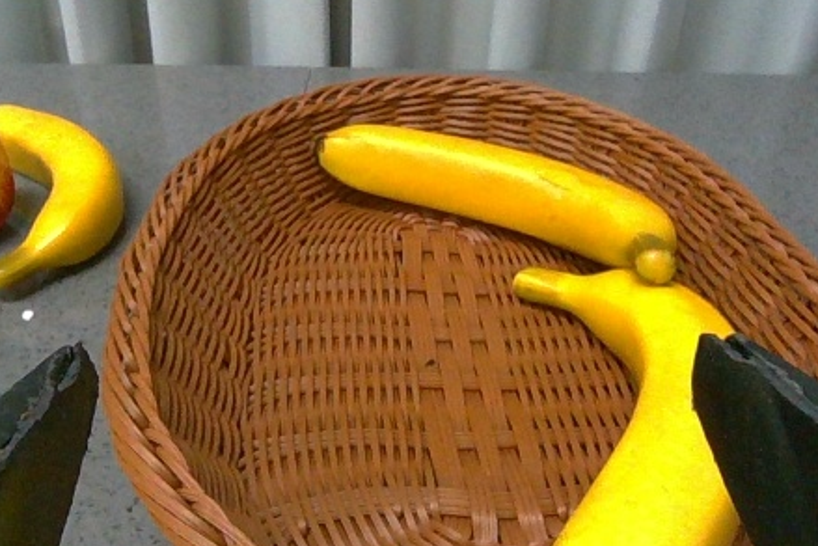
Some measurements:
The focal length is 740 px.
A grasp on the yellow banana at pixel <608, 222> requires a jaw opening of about four centimetres.
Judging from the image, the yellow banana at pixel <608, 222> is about eighteen centimetres long.
